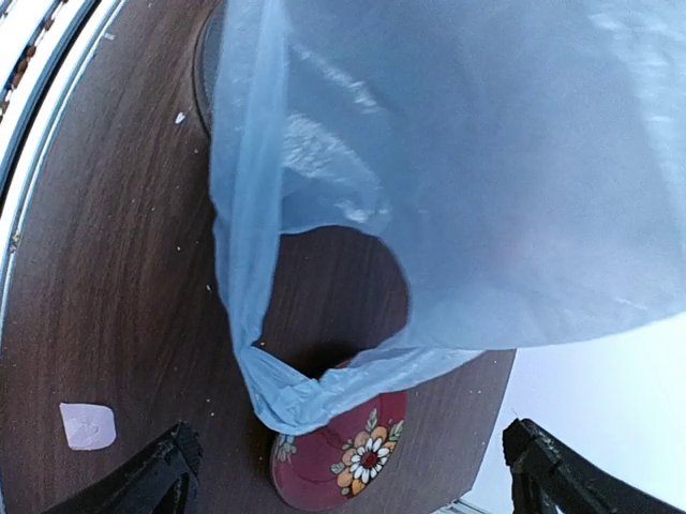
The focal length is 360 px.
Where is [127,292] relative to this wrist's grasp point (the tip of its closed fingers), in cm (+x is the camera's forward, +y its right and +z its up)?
(8.8, -12.7, 3.3)

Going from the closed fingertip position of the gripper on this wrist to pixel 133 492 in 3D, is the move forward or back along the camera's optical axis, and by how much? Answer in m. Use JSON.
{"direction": "back", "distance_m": 0.035}

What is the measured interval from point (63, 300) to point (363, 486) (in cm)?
31.1

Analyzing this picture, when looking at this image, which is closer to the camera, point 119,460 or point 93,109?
point 93,109

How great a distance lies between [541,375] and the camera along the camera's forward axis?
57.0cm

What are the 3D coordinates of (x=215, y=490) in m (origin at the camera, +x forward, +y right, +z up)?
(0.224, -0.101, -0.180)

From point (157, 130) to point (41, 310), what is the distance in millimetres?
121

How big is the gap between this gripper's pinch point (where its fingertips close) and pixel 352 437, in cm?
24.5

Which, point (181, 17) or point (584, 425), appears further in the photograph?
point (584, 425)

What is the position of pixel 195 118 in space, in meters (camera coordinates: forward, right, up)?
(0.197, -0.093, 0.083)

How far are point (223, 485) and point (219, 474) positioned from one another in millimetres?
12

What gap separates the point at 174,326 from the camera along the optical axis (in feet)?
0.660

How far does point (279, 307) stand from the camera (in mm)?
253

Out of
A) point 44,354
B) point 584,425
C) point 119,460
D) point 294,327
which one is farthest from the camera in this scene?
point 584,425

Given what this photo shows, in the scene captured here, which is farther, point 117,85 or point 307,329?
point 307,329

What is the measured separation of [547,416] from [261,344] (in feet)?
1.837

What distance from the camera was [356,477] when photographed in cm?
31.2

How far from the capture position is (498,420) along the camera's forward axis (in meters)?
0.596

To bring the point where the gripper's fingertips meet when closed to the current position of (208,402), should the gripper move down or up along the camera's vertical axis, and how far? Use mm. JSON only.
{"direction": "down", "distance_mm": 45}

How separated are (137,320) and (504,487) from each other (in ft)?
2.241

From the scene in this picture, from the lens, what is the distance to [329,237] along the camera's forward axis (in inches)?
10.95

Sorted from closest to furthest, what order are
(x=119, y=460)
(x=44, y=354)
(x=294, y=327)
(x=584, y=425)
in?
(x=44, y=354) < (x=119, y=460) < (x=294, y=327) < (x=584, y=425)

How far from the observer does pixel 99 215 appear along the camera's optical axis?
16.5 centimetres

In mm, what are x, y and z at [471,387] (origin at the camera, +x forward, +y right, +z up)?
(483, 178, -192)

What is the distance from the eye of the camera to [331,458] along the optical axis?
294 mm

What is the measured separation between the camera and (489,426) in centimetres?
57.0

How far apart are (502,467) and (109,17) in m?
0.803
